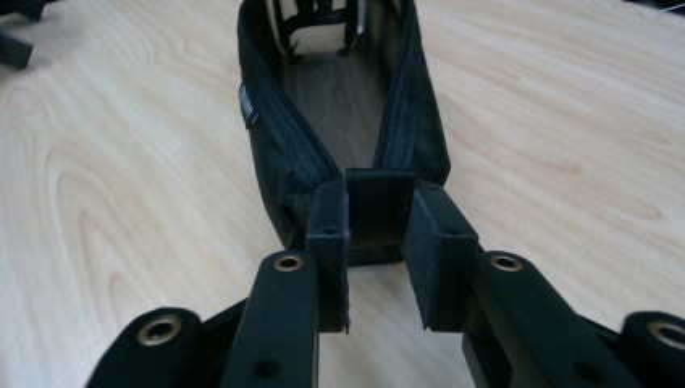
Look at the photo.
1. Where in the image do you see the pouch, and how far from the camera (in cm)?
(x=275, y=146), 12.6 centimeters
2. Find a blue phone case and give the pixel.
no blue phone case visible
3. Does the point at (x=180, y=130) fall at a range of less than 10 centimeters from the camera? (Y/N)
N
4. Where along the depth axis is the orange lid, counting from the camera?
not visible
